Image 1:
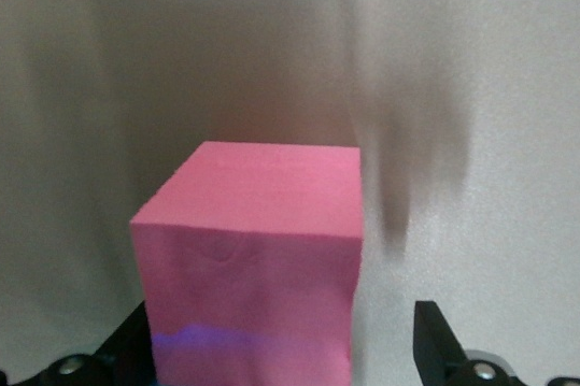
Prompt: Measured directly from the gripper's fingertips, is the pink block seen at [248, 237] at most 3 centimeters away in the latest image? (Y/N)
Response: N

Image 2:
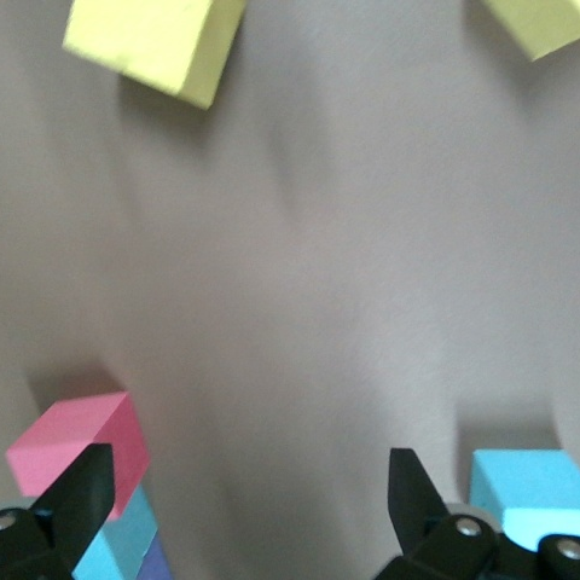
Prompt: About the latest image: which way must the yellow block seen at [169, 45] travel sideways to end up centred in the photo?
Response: Right

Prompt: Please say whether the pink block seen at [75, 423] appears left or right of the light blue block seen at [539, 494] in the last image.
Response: Left

